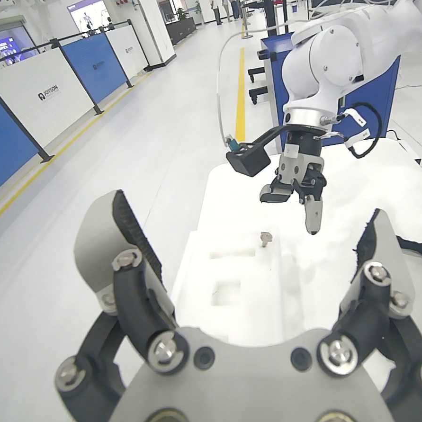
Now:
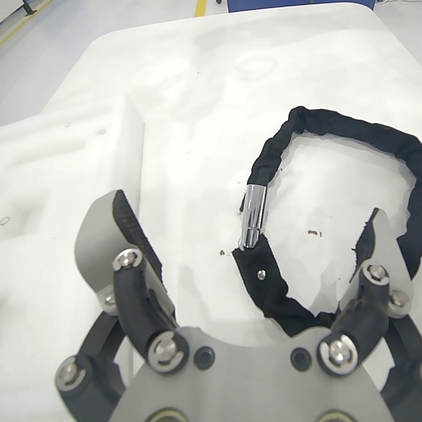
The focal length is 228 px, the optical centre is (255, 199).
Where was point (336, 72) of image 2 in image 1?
[388, 200]
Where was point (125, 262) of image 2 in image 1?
on the gripper
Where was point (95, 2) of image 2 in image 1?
[154, 106]
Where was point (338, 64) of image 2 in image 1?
[387, 192]
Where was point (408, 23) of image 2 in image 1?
[417, 105]
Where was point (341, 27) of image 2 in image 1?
[381, 161]
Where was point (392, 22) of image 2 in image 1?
[403, 106]
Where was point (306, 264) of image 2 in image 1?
hidden
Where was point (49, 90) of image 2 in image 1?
[125, 180]
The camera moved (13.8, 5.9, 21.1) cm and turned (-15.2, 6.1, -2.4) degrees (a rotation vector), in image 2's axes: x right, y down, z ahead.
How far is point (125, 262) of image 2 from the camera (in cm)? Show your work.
In image 1: it moves with the camera, so can't triangulate
Depth by eye: about 8.5 cm
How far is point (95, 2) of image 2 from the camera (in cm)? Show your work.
In image 1: (154, 106)
Lens distortion: too large to triangulate
Depth by eye: about 248.4 cm
